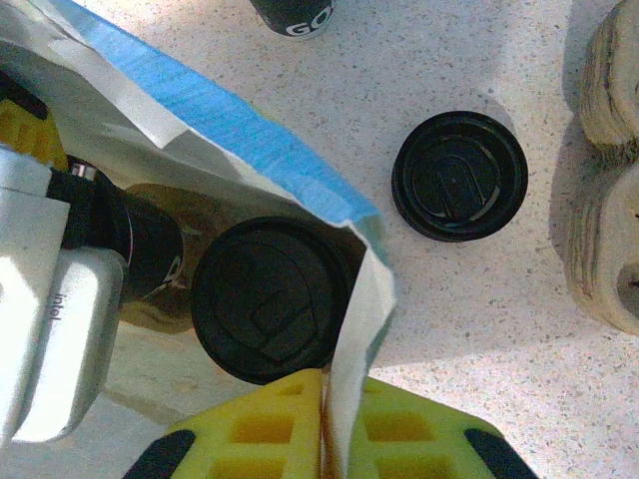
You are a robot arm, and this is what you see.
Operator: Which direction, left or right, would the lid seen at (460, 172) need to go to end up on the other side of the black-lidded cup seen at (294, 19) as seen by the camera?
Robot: left
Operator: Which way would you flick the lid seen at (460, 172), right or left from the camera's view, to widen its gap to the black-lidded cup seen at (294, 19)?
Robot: right
